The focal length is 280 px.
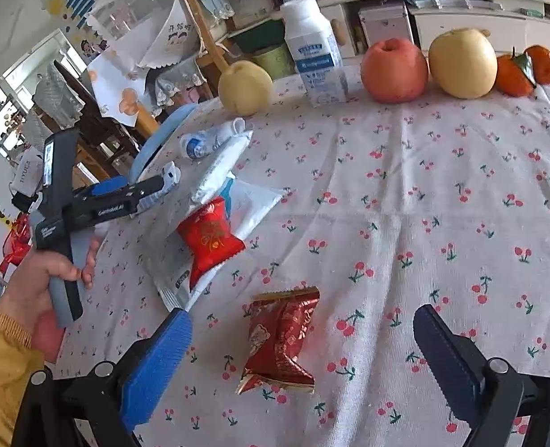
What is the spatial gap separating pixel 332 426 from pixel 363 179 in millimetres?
186

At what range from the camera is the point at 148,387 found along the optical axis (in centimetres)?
7.2

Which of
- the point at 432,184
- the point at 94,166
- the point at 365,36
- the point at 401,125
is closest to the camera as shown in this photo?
the point at 432,184

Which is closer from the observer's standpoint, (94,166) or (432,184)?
(432,184)

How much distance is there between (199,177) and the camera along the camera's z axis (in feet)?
0.759

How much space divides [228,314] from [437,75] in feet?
0.999

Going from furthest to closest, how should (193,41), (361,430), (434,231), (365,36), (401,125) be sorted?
(193,41) → (365,36) → (401,125) → (434,231) → (361,430)

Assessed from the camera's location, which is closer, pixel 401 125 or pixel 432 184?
pixel 432 184

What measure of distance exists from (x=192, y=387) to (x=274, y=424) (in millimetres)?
73

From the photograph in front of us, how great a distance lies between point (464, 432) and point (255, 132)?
36.6 cm

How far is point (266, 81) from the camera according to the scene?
0.345 m

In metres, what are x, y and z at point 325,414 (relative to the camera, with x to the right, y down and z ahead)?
(0.027, 0.110, 0.130)

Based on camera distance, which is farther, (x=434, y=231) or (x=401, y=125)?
(x=401, y=125)

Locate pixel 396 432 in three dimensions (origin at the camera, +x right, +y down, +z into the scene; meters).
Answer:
(0.063, 0.114, 0.106)

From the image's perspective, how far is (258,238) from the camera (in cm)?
23.2

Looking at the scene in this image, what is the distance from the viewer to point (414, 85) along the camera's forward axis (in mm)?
229

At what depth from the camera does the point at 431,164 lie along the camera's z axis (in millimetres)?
196

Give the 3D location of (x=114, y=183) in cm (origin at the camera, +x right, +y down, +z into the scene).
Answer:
(-23.0, -5.8, 34.1)

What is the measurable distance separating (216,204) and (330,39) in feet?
0.696

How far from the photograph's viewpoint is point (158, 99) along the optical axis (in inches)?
53.68

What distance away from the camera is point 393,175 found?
207 millimetres

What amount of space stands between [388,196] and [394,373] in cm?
12.9

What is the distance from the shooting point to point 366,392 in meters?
0.128
